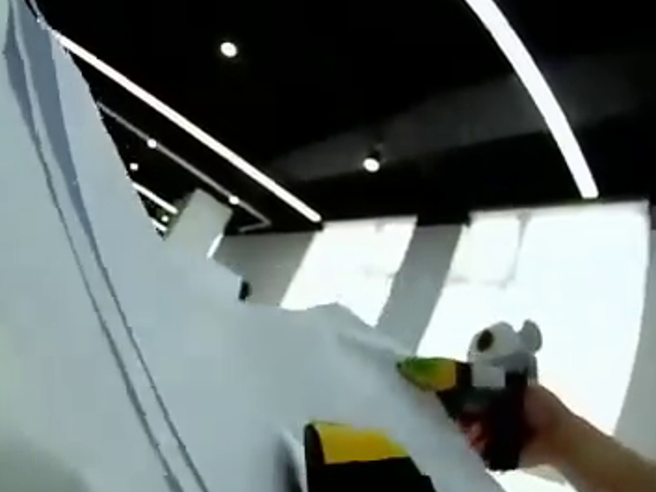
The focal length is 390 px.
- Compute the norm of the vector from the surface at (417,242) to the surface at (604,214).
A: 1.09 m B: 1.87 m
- B
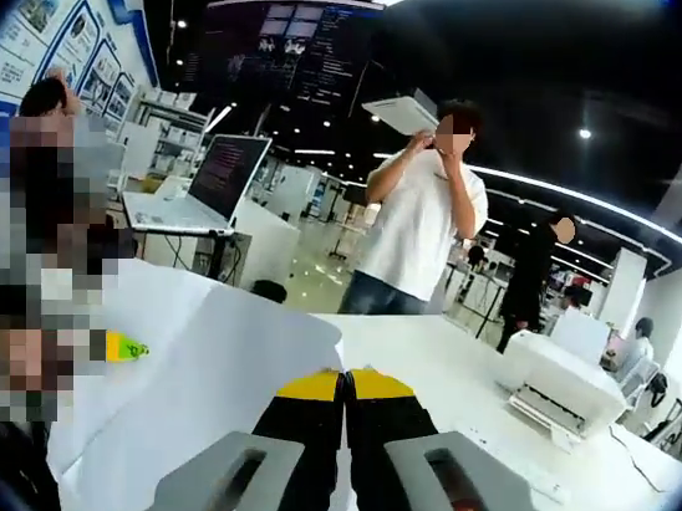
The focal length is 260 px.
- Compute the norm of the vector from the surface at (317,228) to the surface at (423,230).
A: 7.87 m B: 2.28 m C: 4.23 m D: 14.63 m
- C
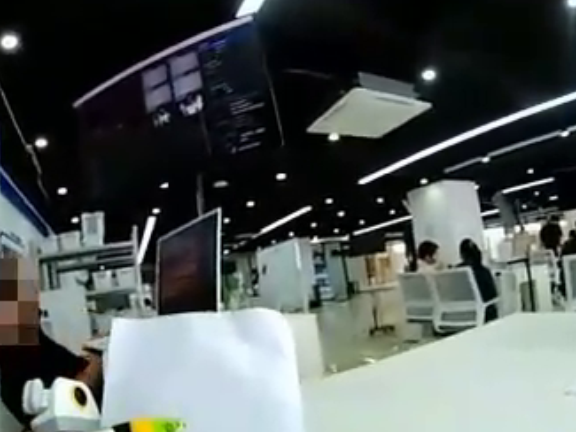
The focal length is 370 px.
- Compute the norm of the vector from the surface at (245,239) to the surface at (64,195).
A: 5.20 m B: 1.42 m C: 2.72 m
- C
